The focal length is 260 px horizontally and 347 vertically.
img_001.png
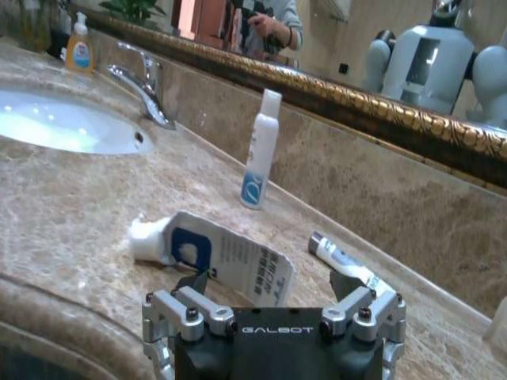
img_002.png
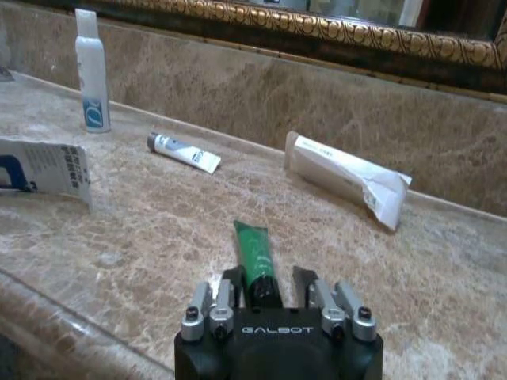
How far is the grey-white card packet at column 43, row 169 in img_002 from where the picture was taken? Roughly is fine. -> 27 cm or so.
